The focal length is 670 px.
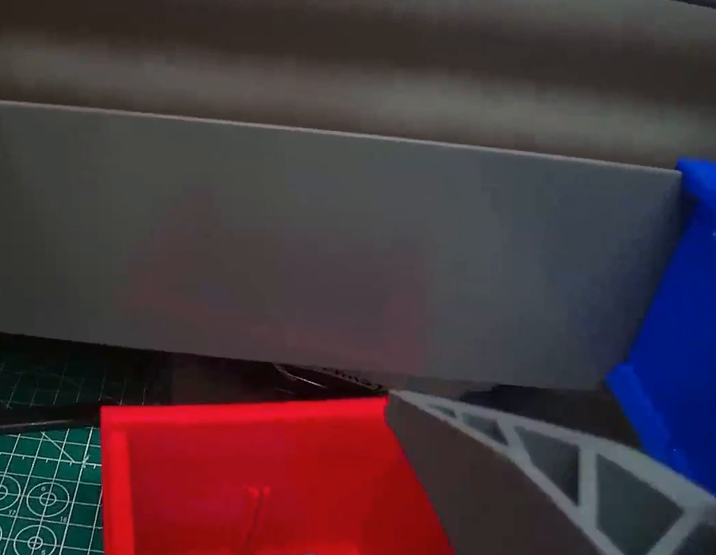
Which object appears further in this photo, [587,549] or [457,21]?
[457,21]

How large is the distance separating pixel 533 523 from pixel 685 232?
0.504ft

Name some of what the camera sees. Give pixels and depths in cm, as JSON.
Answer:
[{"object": "red box", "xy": [296, 490], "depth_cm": 22.0}]

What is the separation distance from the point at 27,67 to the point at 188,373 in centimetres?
16.3

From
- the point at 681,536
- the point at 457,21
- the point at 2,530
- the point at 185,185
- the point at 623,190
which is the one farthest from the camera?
the point at 457,21

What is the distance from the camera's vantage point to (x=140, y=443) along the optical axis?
18.6 centimetres

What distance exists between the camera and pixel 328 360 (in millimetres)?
229

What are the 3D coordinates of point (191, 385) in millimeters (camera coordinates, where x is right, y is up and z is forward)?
(-75, -53, 308)

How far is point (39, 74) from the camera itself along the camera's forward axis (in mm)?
220

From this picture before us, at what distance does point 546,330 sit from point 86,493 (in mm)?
178

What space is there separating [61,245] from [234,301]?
0.188 feet

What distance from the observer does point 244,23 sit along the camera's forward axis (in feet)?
0.77

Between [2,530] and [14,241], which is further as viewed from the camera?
[2,530]

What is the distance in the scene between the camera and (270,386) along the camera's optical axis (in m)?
0.31

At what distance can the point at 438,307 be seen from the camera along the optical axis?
0.22 m

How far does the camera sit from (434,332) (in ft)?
0.74

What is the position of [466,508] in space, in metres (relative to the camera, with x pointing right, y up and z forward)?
(0.016, -0.032, 0.098)

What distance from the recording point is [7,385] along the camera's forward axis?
10.88 inches
